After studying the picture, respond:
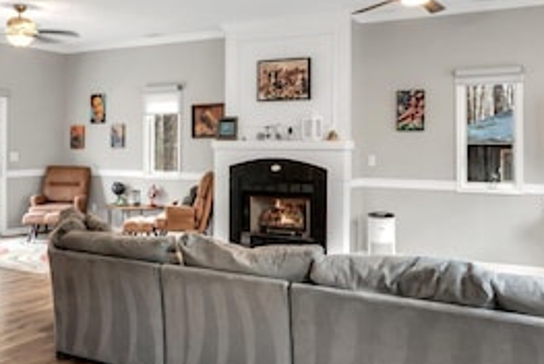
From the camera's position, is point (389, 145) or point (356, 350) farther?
point (389, 145)

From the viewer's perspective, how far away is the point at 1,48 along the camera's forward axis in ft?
28.1

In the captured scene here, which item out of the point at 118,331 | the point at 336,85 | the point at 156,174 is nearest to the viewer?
the point at 118,331

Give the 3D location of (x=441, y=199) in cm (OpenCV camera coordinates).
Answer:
(181, 19, 691)

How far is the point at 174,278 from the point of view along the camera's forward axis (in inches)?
128

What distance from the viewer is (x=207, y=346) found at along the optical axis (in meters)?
3.21

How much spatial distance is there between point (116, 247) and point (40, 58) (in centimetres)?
660

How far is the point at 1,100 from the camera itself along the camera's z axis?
8.62 metres

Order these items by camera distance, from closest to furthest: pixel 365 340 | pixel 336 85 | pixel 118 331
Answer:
pixel 365 340 < pixel 118 331 < pixel 336 85

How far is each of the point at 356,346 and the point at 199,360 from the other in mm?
908

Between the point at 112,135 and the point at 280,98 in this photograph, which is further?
the point at 112,135

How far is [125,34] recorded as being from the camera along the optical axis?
8.19 meters

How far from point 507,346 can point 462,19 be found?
5.00m

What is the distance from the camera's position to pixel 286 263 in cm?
302

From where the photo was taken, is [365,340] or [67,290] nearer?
[365,340]

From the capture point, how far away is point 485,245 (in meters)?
6.70

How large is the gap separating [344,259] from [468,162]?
14.0 ft

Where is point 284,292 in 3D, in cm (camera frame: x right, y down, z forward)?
(5, 52, 294)

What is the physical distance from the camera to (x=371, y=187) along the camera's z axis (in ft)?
23.8

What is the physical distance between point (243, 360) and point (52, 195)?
6.72m

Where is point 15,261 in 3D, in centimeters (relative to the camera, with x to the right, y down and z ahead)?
(-285, 88, 678)

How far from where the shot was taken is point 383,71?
7.15 m

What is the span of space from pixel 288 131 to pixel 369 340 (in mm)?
4773
